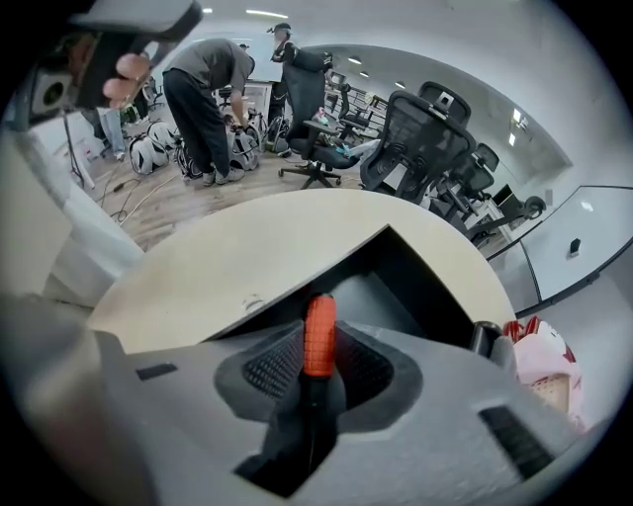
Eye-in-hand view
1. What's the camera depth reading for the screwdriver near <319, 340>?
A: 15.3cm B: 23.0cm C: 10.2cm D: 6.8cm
C
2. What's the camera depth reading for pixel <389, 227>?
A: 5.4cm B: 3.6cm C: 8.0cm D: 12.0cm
D
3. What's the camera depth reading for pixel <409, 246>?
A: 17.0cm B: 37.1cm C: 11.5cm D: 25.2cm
C
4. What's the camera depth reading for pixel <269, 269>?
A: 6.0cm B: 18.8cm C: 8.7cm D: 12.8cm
D
